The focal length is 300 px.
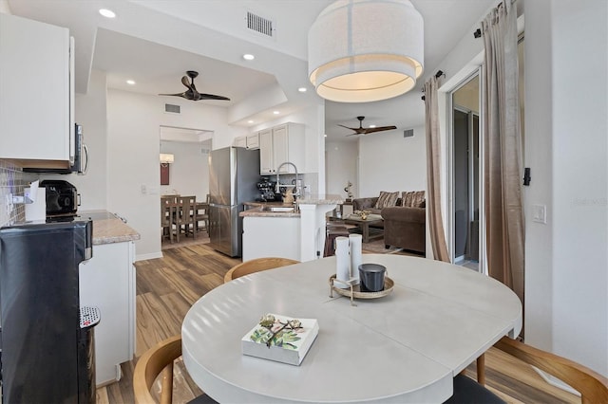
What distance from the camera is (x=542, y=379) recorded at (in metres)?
1.83

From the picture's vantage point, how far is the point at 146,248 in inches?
191

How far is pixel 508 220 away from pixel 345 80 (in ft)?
5.10

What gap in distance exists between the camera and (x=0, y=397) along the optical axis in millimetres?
1227

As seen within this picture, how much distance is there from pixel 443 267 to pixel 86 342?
5.92ft

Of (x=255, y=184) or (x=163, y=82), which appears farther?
(x=255, y=184)

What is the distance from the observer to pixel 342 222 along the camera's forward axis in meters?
6.56

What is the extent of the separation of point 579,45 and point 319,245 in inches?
108

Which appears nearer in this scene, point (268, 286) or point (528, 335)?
point (268, 286)

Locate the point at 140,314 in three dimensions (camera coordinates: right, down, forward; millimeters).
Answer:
(-1540, 1058, 2793)

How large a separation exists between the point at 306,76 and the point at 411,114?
365 cm

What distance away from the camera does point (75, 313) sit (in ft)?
4.37

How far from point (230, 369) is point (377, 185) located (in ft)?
28.4

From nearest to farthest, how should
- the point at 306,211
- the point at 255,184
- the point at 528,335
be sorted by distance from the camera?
the point at 528,335 < the point at 306,211 < the point at 255,184

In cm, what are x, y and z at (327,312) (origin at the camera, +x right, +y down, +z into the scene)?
(8, 39, 106)

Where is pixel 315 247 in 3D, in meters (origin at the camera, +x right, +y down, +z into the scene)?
(0.14, 0.53, 3.40)

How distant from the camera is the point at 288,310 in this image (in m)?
1.08

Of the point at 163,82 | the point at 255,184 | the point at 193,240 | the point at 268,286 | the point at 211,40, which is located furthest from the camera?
the point at 193,240

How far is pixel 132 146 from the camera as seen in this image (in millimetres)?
4727

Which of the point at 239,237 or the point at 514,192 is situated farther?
the point at 239,237

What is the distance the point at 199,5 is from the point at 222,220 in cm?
329

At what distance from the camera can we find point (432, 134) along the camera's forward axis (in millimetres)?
3928

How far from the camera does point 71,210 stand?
9.80ft
